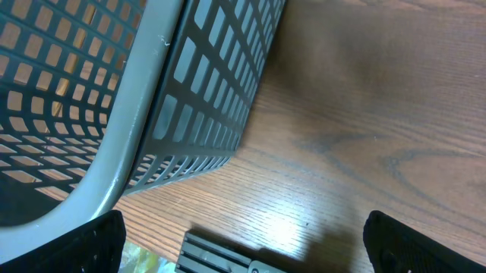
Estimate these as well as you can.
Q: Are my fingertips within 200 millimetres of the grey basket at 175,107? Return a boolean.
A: true
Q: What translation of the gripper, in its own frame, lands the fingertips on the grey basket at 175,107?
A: left by 39 millimetres, up by 26 millimetres, forward by 63 millimetres
